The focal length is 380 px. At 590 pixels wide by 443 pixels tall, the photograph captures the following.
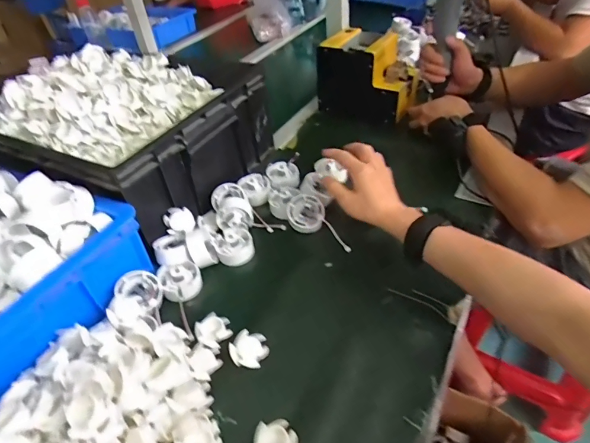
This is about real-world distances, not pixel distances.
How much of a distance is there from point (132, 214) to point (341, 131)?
50.4cm

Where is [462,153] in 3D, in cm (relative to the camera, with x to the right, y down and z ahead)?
(26.8, -10.9, 61.4)

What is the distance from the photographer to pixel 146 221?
1.762 ft

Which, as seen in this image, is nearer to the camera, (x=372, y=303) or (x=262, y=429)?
(x=262, y=429)

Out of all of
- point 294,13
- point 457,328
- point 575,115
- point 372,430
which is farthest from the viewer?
point 294,13

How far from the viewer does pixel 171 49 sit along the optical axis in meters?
1.258

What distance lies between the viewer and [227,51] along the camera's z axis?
5.426 feet

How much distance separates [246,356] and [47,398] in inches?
7.63

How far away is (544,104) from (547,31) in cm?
18.9

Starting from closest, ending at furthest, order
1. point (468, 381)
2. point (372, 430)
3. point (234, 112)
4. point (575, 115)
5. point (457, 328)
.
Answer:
point (372, 430), point (457, 328), point (234, 112), point (468, 381), point (575, 115)

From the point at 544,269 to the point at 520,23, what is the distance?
987mm

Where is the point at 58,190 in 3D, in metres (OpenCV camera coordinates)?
(-0.291, -0.038, 0.474)

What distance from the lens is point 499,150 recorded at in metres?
0.582

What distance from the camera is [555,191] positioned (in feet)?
1.659

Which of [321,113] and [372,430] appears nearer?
[372,430]

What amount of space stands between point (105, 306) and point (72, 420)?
156mm

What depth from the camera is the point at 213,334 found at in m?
0.466

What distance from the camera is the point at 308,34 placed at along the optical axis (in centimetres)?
141.7

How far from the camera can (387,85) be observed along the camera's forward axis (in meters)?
0.760

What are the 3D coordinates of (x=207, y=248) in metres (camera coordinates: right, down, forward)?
(-0.124, 0.038, 0.541)

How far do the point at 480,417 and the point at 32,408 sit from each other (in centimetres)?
82.9

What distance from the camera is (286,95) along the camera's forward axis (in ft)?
4.694
